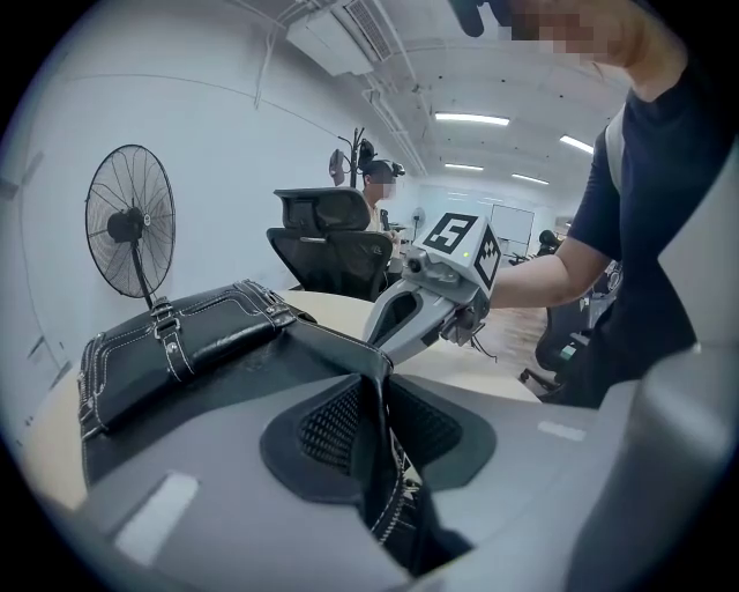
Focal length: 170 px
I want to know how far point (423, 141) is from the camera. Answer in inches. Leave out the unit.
130.5
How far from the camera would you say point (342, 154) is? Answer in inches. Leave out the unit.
46.3
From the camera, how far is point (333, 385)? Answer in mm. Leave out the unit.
97
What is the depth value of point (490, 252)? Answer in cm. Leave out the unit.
15.4
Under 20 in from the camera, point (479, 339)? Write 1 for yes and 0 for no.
0
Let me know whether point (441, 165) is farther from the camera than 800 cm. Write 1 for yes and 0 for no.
0
